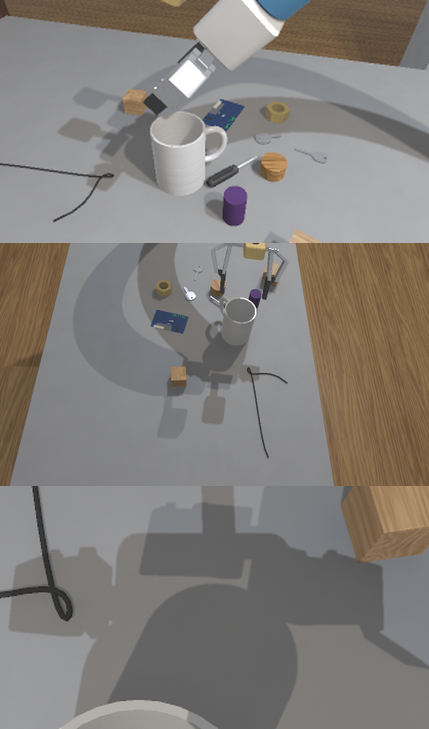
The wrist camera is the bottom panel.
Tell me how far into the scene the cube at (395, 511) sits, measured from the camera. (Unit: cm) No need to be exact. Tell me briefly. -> Estimated at 28 centimeters.
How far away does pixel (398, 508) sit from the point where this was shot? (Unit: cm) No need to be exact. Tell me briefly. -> Close to 28 centimeters.
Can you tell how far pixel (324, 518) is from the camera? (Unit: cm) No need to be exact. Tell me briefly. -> It's about 32 centimeters away.
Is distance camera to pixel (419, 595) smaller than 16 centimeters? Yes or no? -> No.
